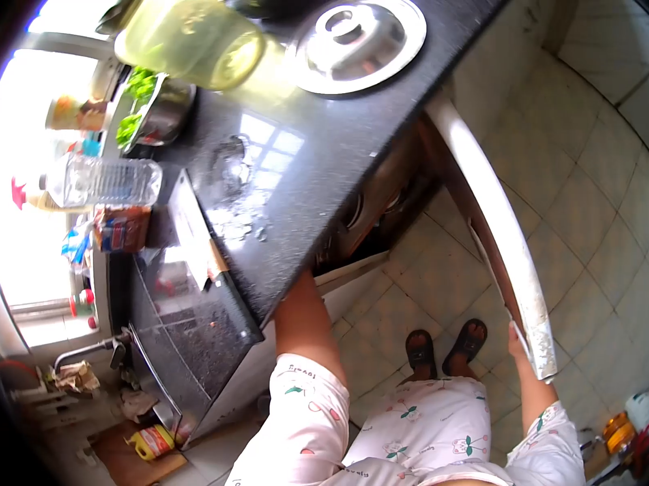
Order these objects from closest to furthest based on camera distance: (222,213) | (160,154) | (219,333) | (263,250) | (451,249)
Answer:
(263,250)
(222,213)
(219,333)
(160,154)
(451,249)

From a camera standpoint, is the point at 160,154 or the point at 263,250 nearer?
the point at 263,250

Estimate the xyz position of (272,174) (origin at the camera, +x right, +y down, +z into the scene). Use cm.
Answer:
(-5.5, -7.0, 24.7)

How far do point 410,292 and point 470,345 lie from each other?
0.329 metres

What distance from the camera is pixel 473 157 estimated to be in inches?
7.16

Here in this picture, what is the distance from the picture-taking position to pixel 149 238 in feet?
1.447

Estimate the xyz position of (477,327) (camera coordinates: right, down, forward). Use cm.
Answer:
(58.1, 33.4, 78.7)

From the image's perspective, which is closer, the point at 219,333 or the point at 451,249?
the point at 219,333

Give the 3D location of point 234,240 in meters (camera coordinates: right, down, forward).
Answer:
(-0.108, -0.002, 0.283)

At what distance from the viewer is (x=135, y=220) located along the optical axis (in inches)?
14.94

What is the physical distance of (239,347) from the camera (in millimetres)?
299

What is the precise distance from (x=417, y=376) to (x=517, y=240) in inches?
36.13

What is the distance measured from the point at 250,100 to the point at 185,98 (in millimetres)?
160

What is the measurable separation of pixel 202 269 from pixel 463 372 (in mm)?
893

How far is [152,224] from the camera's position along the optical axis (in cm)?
42.7

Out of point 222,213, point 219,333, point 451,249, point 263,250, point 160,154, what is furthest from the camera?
point 451,249

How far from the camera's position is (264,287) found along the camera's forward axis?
0.265 metres

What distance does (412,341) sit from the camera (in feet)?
2.959

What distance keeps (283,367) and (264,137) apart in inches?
11.24

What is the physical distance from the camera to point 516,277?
174 millimetres

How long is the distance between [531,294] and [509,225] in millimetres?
68

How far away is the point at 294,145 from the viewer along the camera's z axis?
233 millimetres
